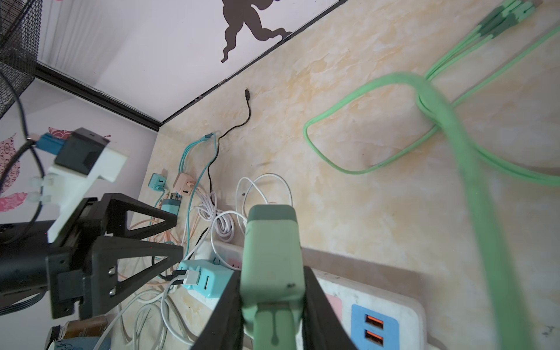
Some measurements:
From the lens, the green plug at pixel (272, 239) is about 9.0 cm away.
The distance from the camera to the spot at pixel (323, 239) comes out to 22.9 cm.
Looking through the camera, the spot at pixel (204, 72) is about 55.7 cm away.
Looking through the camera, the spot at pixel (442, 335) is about 14.9 cm away.
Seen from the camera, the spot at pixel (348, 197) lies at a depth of 22.5 cm.
